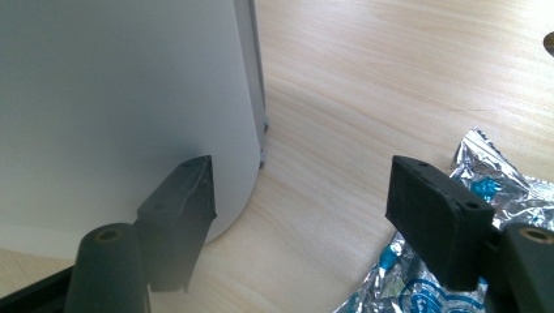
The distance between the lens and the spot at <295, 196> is 17.8cm.
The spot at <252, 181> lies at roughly 17.6cm from the camera.
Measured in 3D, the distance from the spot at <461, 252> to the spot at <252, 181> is 12.3cm.
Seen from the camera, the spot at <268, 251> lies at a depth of 16.2cm.
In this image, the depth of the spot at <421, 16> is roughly 26.6cm.
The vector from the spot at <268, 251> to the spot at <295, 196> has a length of 3.7cm.
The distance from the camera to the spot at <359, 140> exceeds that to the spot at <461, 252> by 12.7cm.
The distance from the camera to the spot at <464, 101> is 20.8cm.
